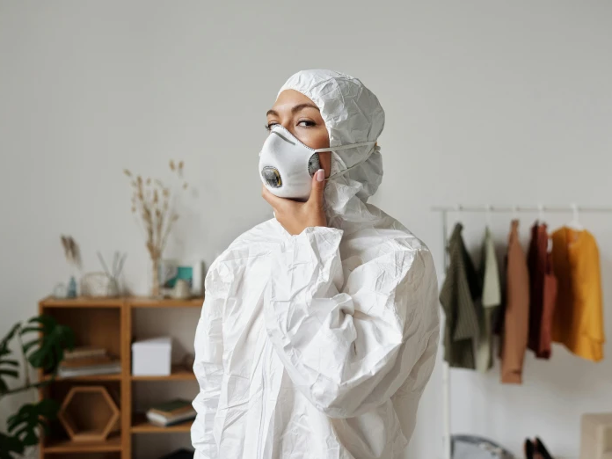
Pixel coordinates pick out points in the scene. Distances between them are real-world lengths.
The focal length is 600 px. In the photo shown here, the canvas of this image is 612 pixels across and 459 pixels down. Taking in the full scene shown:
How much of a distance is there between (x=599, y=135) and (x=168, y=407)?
2.84 m

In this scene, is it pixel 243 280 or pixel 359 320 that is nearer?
pixel 359 320

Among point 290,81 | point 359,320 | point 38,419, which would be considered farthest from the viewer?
point 38,419

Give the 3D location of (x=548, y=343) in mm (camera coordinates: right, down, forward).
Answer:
(1225, 576, 3035)

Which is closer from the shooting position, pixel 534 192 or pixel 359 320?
pixel 359 320

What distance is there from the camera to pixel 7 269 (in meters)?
3.20

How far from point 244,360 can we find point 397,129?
238cm

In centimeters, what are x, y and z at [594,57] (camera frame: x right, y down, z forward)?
(166, -99, 345)

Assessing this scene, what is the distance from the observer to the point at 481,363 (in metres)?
3.11

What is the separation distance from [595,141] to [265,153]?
2856 mm

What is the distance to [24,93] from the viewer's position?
3201mm

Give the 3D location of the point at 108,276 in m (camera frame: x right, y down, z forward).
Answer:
(-1.05, 0.25, 3.20)

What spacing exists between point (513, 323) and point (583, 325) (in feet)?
1.20

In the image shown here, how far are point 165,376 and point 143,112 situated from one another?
4.63 ft

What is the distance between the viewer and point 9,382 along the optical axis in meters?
3.22

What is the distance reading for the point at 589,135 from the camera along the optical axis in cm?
346

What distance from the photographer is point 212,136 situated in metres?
3.29

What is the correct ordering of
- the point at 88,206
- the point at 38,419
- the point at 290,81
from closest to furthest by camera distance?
the point at 290,81
the point at 38,419
the point at 88,206

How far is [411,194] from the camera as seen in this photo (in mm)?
3392

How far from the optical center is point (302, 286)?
1075 millimetres

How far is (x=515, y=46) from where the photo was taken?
3410 mm

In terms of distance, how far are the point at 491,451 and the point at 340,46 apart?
93.3 inches

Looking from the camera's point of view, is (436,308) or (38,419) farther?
(38,419)
